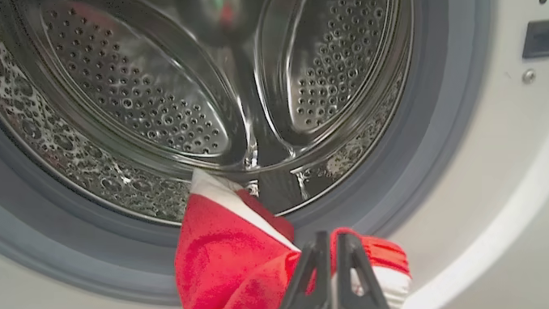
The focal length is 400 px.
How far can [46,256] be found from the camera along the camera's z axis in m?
0.235

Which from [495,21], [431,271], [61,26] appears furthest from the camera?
[61,26]

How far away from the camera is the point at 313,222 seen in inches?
10.77

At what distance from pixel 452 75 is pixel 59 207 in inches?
9.26

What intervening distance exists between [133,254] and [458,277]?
0.212 meters

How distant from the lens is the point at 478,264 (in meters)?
0.247

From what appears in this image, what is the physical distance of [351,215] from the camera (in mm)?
248

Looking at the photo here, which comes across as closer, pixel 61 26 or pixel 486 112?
pixel 486 112

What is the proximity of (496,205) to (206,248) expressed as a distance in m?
0.181

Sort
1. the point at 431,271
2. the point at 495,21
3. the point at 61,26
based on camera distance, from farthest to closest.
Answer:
the point at 61,26, the point at 431,271, the point at 495,21

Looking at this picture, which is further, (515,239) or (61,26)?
(61,26)

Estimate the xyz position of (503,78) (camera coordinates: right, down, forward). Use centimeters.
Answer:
(12.2, -4.1, 20.1)

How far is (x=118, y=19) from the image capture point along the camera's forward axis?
47.3 centimetres

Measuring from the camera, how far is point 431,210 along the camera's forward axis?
240 millimetres

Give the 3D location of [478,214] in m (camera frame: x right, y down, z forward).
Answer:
(0.132, 0.039, 0.242)

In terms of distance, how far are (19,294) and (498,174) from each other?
295 mm

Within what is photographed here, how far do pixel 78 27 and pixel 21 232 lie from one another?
306mm

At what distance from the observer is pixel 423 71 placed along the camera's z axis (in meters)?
0.214

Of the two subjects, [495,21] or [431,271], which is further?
[431,271]

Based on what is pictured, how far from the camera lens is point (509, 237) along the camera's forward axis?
236mm

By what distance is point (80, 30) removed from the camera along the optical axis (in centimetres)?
46.7

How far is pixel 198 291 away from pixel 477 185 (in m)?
0.173

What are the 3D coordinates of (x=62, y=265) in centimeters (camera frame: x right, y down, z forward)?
(-11.9, 6.4, 23.8)
